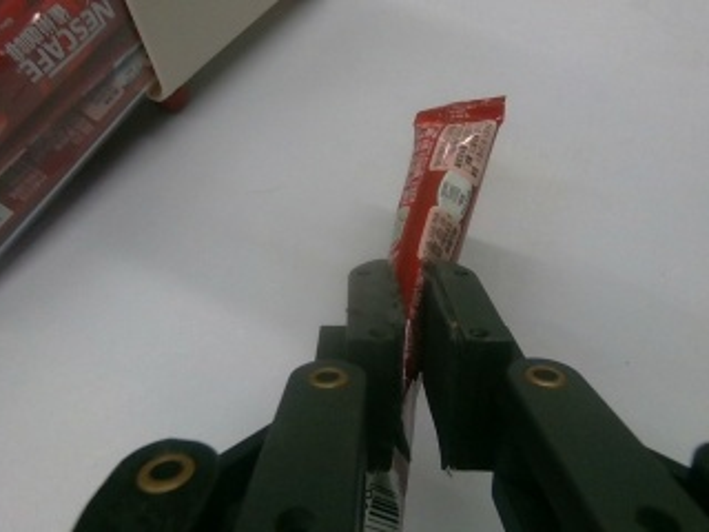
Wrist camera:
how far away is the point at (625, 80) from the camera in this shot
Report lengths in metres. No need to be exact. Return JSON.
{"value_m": 0.22}
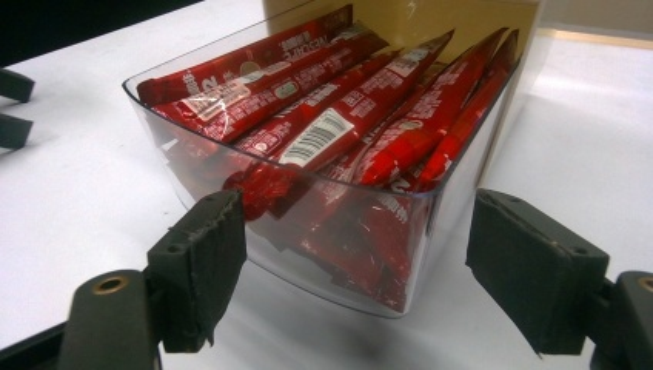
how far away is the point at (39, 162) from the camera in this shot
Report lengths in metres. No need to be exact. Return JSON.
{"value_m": 0.23}
